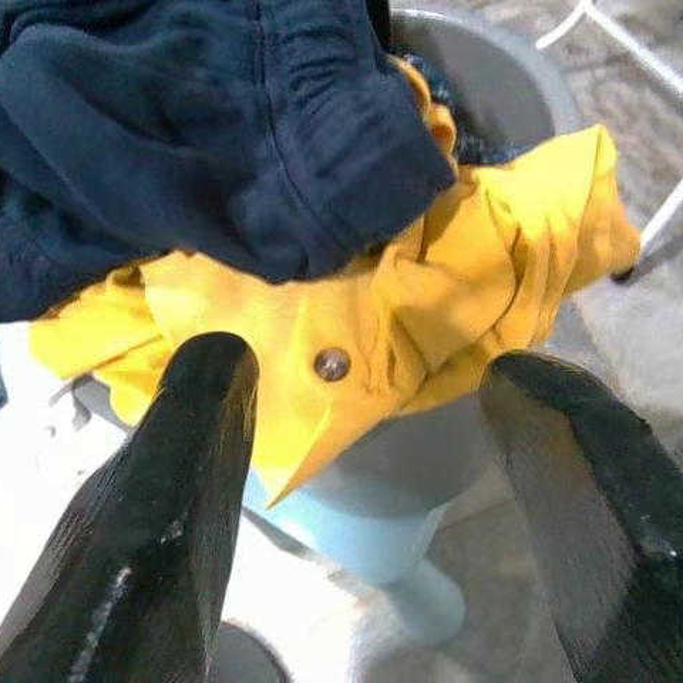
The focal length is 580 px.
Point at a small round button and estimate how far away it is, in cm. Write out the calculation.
Position in the image: (330, 364)
Opposite edges: (313, 364), (349, 364)
Size in the image = 349 - 313 = 36 px
Physical size ~ 1.2 cm
Depth = focal length * physical size / size in the image = 580 * 1.2 / 36 = 19.3 cm
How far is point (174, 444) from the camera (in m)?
0.066
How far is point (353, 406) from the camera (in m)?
0.203
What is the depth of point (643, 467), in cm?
6.2
